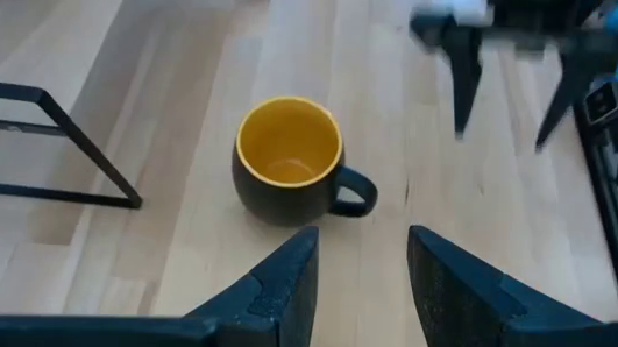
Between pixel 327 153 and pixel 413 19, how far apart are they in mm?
135

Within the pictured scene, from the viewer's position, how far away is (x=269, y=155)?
364 mm

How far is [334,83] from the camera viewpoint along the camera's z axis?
0.475 metres

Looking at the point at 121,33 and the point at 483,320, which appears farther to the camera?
the point at 121,33

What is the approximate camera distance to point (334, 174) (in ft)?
1.009

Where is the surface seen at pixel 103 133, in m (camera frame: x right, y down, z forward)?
(-0.226, -0.044, 0.423)

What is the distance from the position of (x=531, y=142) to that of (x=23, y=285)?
0.564 meters

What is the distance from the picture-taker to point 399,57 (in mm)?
501

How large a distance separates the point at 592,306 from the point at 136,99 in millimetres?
546

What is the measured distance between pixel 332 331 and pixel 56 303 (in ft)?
0.821

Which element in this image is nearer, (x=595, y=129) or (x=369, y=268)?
(x=369, y=268)

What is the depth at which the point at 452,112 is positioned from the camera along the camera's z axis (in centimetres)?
46.7

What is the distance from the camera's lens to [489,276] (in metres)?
0.072

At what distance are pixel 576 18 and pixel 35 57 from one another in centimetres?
39.3

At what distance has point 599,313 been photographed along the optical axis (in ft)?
1.211

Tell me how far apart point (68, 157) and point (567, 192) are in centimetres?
56.2

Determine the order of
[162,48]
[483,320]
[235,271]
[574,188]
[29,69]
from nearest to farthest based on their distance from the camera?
[483,320] → [29,69] → [235,271] → [574,188] → [162,48]

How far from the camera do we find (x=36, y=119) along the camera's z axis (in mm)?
249

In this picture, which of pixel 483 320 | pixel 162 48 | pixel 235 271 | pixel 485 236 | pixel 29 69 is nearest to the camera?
pixel 483 320

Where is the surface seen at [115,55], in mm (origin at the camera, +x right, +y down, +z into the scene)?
(-236, -145, 471)

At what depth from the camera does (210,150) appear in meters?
0.423

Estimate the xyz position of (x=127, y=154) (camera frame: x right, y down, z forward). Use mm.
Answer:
(-195, -21, 414)

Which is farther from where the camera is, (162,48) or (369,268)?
(162,48)
